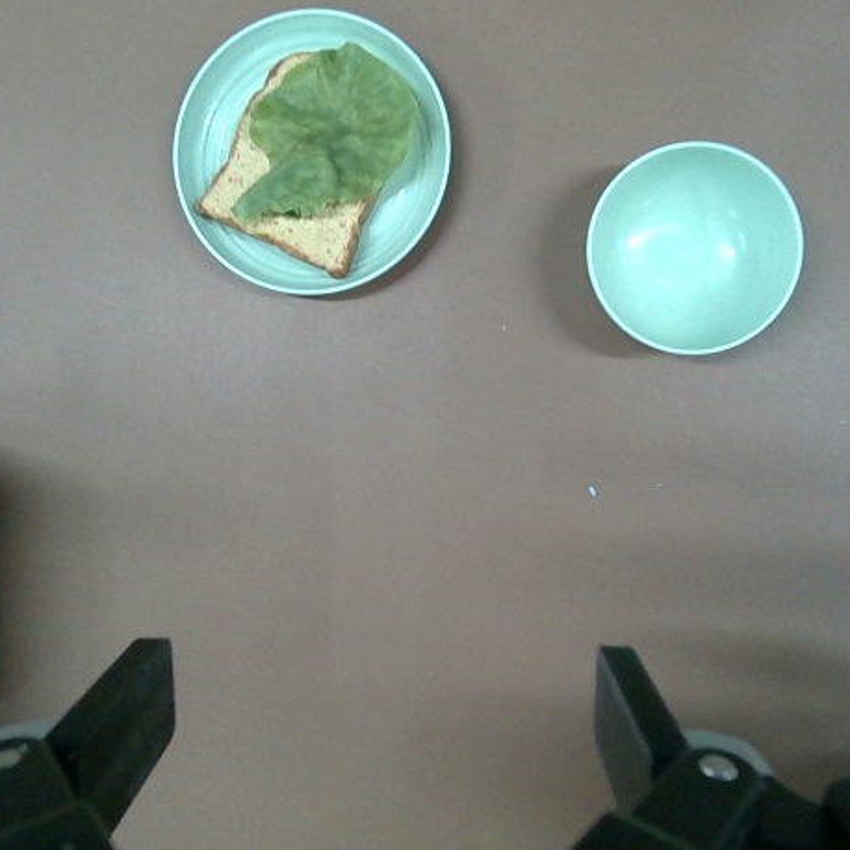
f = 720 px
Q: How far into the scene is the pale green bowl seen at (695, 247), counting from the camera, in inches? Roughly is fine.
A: 20 inches
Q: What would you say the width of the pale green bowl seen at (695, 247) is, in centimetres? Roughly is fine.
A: 14 centimetres
